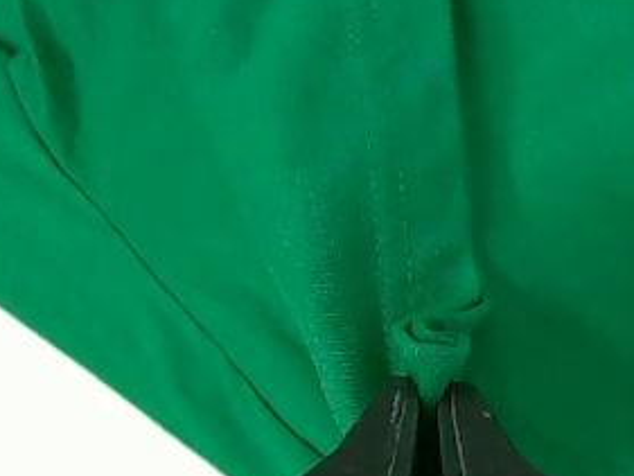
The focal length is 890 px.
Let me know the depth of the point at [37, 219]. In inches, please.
11.7 in
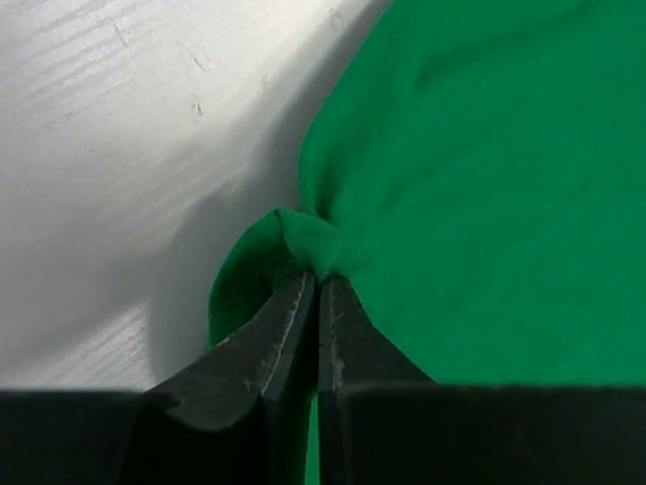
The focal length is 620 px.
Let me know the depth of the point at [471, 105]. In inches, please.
8.4 in
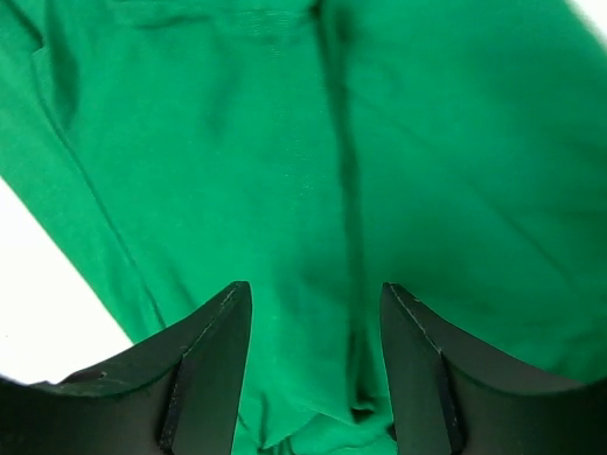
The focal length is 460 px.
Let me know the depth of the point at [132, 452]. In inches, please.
2.3 in
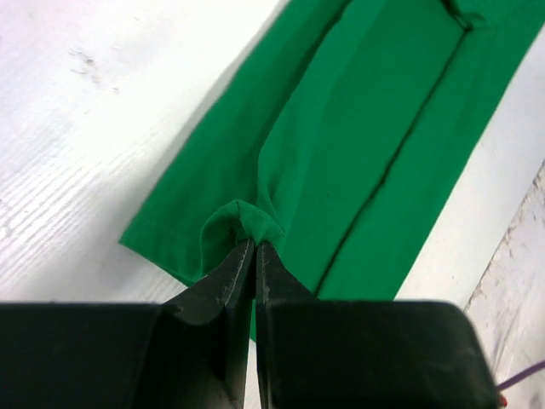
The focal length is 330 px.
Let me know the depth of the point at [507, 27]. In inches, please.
14.7 in
